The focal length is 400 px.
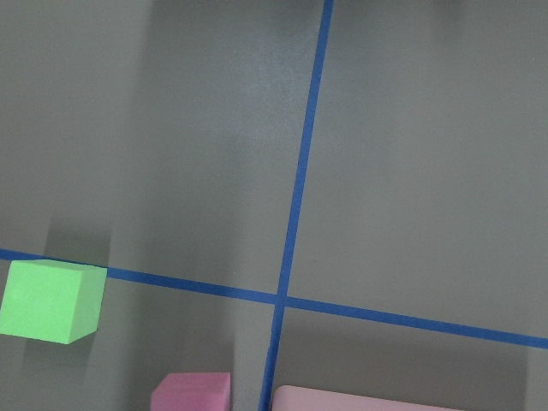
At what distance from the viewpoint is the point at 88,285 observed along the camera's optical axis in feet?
1.144

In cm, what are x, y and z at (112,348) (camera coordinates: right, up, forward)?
(-15.7, -14.0, 38.3)

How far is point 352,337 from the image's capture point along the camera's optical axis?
38.8 centimetres

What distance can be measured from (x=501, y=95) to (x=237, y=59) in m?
0.281

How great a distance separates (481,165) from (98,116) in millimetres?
398

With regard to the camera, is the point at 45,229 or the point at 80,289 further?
the point at 45,229

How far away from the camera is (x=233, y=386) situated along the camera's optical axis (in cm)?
38.0

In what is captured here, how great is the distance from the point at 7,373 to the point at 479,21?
1.967 feet

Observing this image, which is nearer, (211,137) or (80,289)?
(80,289)

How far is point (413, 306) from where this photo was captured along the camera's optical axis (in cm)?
39.2

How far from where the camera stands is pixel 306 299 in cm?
39.1

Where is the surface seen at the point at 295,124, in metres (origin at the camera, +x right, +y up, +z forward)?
(0.022, 0.083, 0.410)

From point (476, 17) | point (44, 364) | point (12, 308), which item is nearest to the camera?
point (12, 308)

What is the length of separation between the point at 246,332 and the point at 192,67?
277 millimetres

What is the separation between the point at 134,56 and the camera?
414 millimetres

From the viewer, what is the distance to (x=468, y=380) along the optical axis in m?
0.385

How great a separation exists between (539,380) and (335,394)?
20.3 cm

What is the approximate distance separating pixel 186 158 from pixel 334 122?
0.157 m

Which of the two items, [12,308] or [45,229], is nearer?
[12,308]

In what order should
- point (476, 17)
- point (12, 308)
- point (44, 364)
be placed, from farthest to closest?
1. point (476, 17)
2. point (44, 364)
3. point (12, 308)

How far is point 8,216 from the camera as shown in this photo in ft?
1.292

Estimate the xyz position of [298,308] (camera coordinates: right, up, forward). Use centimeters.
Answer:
(2.4, -10.3, 39.0)

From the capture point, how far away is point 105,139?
1.328 ft
